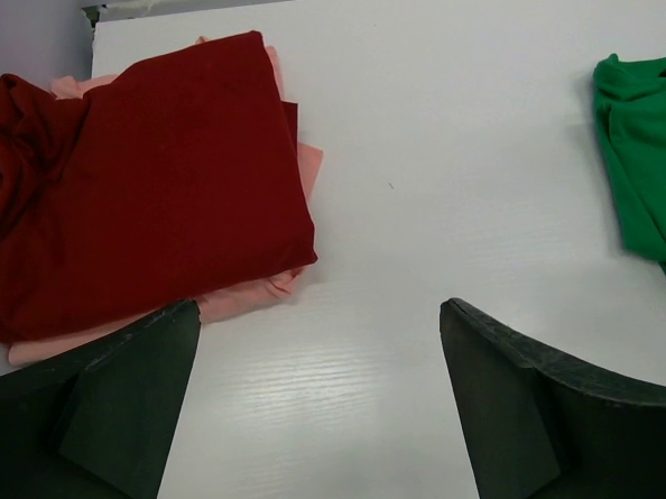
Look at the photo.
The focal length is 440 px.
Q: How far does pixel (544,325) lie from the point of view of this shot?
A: 13.6 inches.
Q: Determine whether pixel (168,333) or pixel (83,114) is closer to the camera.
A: Pixel (168,333).
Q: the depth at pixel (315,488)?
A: 12.1 inches.
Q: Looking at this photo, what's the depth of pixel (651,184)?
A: 14.4 inches.
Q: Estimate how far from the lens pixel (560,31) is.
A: 18.1 inches.
